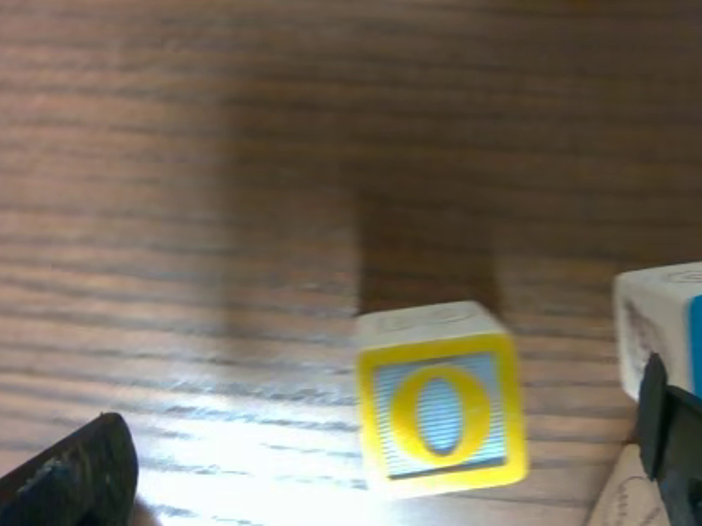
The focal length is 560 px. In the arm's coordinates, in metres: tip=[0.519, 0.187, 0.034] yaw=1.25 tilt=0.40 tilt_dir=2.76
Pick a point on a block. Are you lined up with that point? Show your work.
Block: pixel (439, 382)
Going straight down, the gripper lands at: (372, 439)
Gap right in the picture ~ 0.012 m
Gap up in the picture ~ 0.010 m
Picture right, in the arm's axes = (cos(yaw), sin(yaw)) = (cos(1.25), sin(1.25)) = (0.315, 0.949)
Picture up, in the arm's axes = (-sin(yaw), cos(yaw)) = (-0.949, 0.315)
Move = gap right * picture right + gap up * picture up = 0.012 * (0.315, 0.949) + 0.010 * (-0.949, 0.315) = (-0.006, 0.015) m
New position = tip + move = (0.519, 0.187) + (-0.006, 0.015) = (0.513, 0.202) m
Length of the move = sqrt((-0.006)**2 + 0.015**2) = 0.016 m
Lined up (within 0.02 m)? 0.016 < 0.02, so yes
